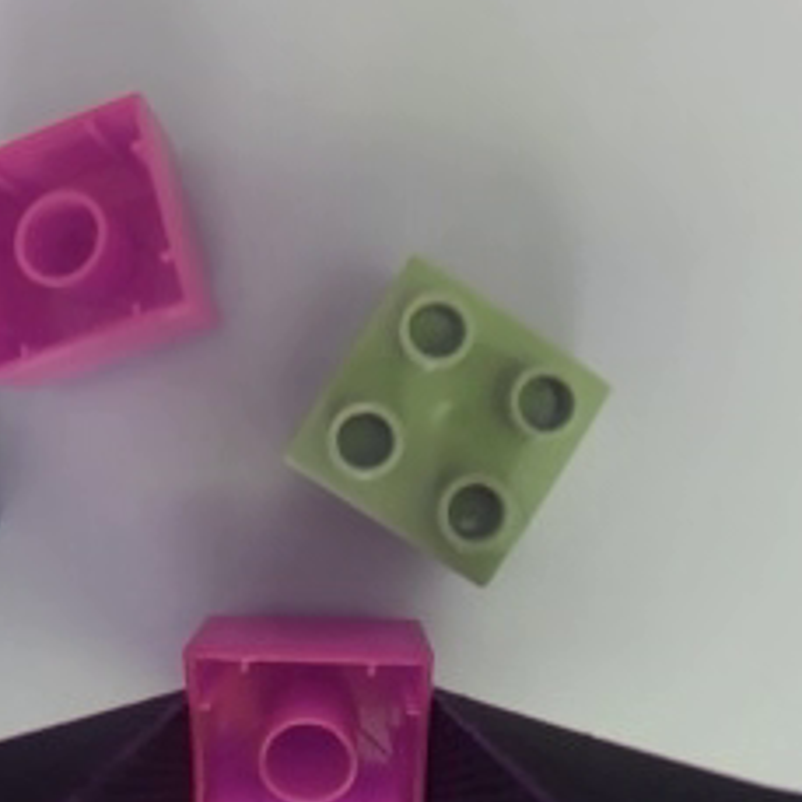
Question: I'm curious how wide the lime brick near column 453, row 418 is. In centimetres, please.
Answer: Maybe 3.1 cm.

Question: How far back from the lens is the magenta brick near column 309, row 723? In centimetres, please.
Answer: Its depth is about 9.2 cm.

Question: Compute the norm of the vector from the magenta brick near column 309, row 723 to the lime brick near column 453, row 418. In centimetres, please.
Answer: About 4.1 cm apart.

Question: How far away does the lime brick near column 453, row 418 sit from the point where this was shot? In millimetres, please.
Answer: Around 99 mm.

